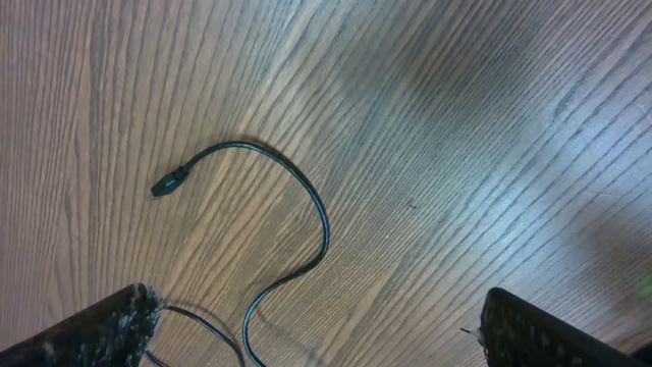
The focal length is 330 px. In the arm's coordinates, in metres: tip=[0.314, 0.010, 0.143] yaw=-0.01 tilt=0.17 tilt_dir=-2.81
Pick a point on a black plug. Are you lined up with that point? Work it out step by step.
Black plug: pixel (173, 178)
Spot straight below the gripper: (360, 130)
Offset right in the picture ≈ -0.152 m
Offset up in the picture ≈ -0.052 m
Picture right, in the arm's axes = (cos(yaw), sin(yaw)) = (cos(-0.01), sin(-0.01)) = (1.000, -0.010)
Picture up, in the arm's axes = (-sin(yaw), cos(yaw)) = (0.010, 1.000)
Move = offset right × picture right + offset up × picture up = -0.152 × (1.000, -0.010) + (-0.052) × (0.010, 1.000) = (-0.153, -0.050) m
New position = tip + move = (0.314, 0.010) + (-0.153, -0.050) = (0.161, -0.040) m
Distance to move = √((-0.153)² + (-0.050)²) = 0.161 m
Lined up (within 0.02 m)? 0.161 ≥ 0.02, so no
